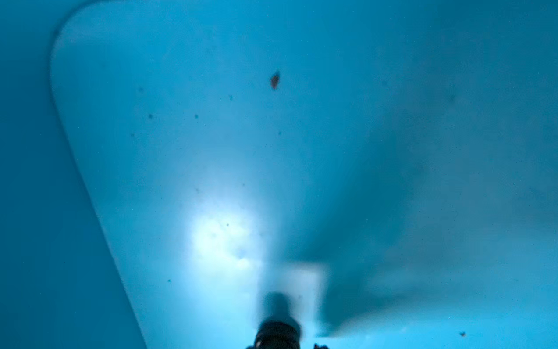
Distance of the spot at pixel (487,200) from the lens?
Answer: 73 millimetres
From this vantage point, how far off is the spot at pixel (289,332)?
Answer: 96 millimetres
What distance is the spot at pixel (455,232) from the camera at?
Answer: 77 millimetres
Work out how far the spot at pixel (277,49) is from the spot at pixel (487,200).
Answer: 61 millimetres
